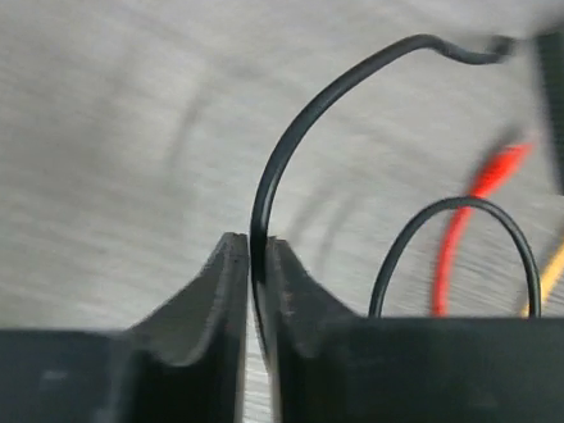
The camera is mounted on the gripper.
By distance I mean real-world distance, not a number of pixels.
measured distance the spot at pixel [249, 372] to the spot at pixel [415, 172]: 13.4 centimetres
distance camera to the spot at pixel [124, 94]: 20.8 centimetres
foreground pick, the spot at pixel [249, 372] vs the spot at pixel [283, 283]: the spot at pixel [283, 283]
farther from camera (the spot at pixel [50, 263] vs the spot at pixel [401, 142]): the spot at pixel [401, 142]
estimated 3D distance, the spot at pixel [401, 142] to the spot at pixel [124, 94]: 14.0 centimetres
